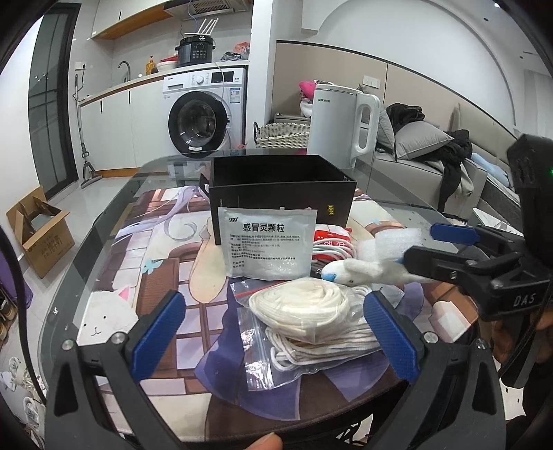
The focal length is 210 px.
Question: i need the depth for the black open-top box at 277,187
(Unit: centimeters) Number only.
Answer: 22.4

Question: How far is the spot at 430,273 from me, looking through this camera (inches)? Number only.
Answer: 4.2

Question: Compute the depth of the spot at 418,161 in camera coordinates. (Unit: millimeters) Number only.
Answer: 1203

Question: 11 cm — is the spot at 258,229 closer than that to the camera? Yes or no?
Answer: no

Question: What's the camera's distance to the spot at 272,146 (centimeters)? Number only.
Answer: 112.3

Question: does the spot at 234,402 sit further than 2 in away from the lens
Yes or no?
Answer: yes

